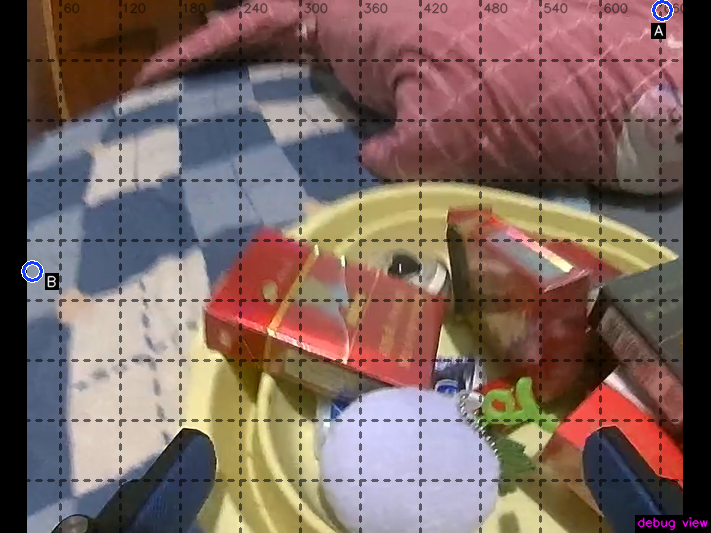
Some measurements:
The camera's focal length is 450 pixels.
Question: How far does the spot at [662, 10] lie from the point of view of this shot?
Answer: Roughly 37.7 cm.

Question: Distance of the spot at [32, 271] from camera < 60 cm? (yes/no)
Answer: Yes.

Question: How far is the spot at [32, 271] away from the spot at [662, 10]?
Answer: Roughly 67.4 cm.

